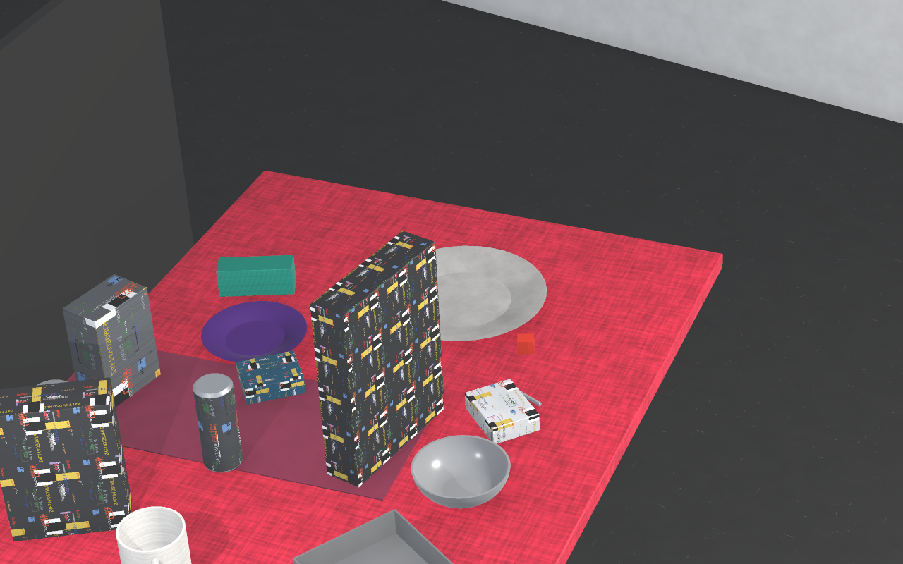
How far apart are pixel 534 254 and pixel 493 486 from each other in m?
0.57

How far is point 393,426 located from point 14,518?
0.51 metres

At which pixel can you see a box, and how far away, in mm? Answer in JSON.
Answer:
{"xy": [502, 411], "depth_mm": 2653}

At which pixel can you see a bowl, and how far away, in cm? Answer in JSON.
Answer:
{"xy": [461, 470], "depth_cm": 258.8}

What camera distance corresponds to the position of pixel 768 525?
363.6 cm

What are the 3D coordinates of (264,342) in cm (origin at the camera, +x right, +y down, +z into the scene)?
(-27.5, 9.0, 285.0)

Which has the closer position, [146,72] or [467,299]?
[467,299]

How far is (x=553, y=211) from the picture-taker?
459.0 cm

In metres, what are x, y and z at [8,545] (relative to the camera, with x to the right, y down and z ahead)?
(-0.574, 0.342, 2.510)

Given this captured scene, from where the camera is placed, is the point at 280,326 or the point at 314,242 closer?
the point at 280,326

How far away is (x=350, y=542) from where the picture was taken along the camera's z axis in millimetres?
2449

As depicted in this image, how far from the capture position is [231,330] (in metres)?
2.88

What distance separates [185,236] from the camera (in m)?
3.42

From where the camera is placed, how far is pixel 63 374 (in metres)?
3.12

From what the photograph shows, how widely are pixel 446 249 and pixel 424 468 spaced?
54.1 cm

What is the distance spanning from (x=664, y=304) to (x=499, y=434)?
0.41 meters

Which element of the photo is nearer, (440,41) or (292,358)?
(292,358)

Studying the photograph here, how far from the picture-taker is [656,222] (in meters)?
4.53

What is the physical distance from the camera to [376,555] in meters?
2.46
